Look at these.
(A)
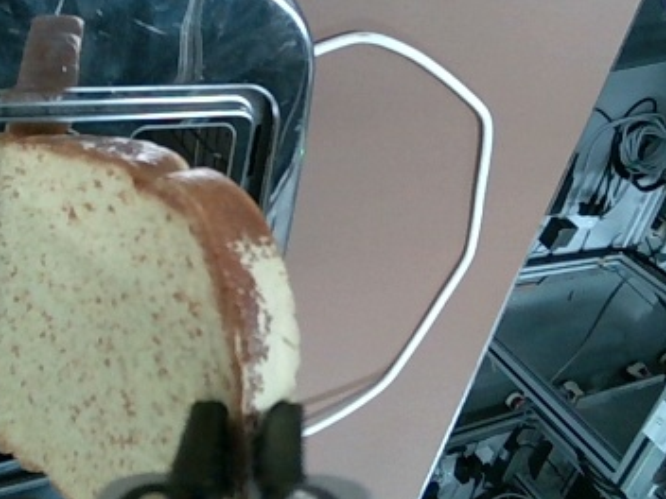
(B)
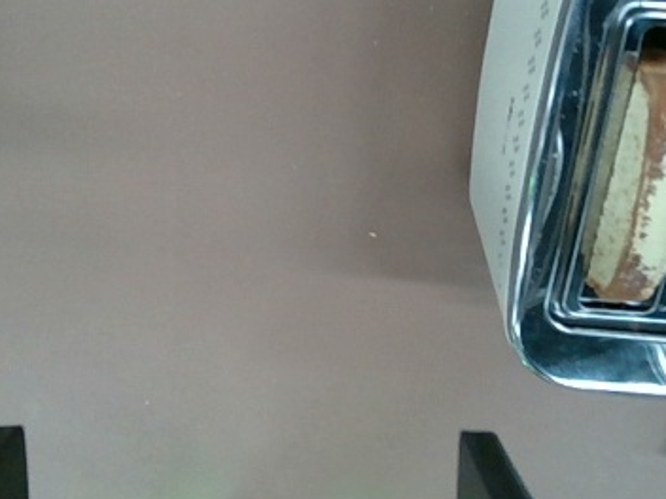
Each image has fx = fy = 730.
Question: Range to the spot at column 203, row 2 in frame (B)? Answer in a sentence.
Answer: The camera is 18.4 inches from the spot at column 203, row 2 in frame (B).

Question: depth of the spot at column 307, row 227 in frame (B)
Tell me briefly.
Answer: Roughly 21.6 inches from the viewpoint.

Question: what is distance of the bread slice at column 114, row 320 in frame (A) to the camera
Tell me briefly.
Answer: Roughly 7.0 inches from the viewpoint.

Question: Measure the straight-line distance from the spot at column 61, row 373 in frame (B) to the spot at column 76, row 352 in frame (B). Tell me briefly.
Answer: Somewhere around 1.1 inches.

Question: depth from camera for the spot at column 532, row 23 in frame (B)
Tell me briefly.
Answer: Roughly 13.6 inches.

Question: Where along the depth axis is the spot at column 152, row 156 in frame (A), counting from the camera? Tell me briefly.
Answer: Close to 6.7 inches.

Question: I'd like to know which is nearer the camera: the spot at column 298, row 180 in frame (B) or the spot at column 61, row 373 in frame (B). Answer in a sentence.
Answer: That's the spot at column 298, row 180 in frame (B).

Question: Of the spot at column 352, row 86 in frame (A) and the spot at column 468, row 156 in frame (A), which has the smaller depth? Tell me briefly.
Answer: Looks like the spot at column 352, row 86 in frame (A).

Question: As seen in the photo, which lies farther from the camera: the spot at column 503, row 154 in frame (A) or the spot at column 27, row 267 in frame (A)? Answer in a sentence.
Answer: The spot at column 503, row 154 in frame (A) is the more distant one.

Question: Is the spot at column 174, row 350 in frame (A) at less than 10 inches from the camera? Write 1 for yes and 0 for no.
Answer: 1

